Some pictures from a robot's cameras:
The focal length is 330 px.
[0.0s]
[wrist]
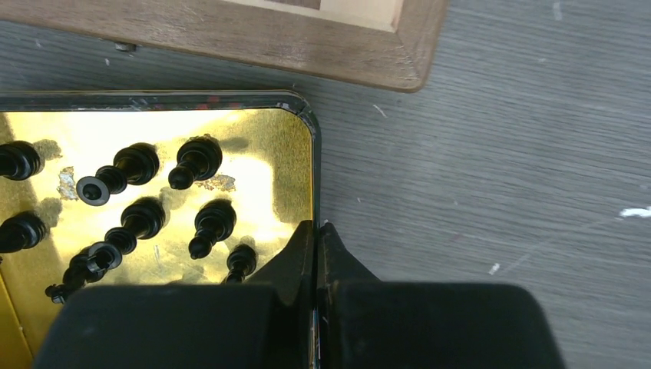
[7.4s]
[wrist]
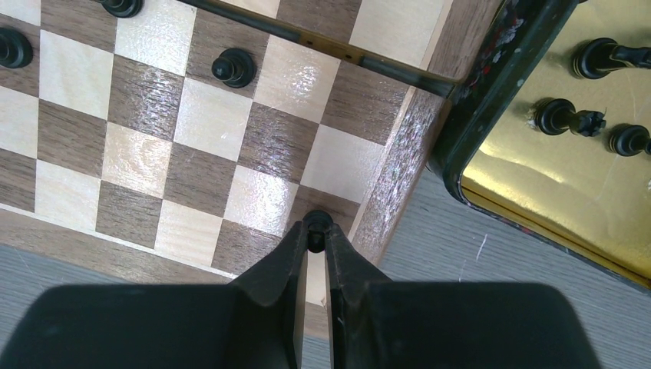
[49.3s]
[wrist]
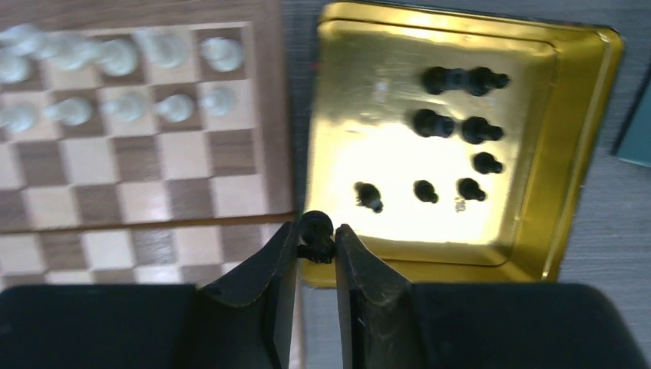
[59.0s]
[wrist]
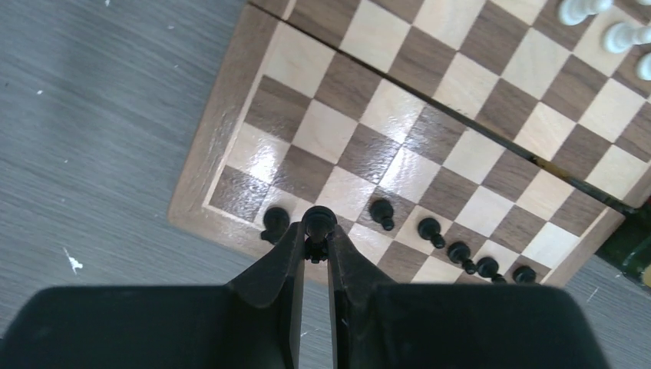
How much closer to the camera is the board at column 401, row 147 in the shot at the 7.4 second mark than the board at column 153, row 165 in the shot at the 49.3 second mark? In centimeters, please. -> 6.4 cm.
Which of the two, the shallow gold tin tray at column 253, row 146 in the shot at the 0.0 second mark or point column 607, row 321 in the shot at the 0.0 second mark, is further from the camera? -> Point column 607, row 321 in the shot at the 0.0 second mark.
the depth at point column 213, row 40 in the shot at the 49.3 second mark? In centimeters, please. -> 19.6 cm.
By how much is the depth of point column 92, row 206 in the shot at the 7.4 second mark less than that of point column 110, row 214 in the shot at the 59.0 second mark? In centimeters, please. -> 7.7 cm.
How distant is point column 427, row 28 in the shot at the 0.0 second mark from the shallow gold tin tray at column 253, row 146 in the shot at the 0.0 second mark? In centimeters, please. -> 9.1 cm.
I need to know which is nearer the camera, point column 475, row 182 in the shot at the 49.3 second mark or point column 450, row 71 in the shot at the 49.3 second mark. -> Point column 450, row 71 in the shot at the 49.3 second mark.
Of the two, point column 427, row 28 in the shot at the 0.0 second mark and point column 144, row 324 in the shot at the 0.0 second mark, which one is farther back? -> Point column 427, row 28 in the shot at the 0.0 second mark.
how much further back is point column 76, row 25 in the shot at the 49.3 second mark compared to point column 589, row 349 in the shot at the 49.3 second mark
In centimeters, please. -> 16.3 cm.
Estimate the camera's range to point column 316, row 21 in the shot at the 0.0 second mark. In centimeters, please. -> 14.0 cm.
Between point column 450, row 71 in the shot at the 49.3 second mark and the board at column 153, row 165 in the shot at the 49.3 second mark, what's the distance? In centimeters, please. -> 19.3 cm.
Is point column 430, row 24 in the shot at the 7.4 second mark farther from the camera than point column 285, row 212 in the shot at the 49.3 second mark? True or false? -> False.
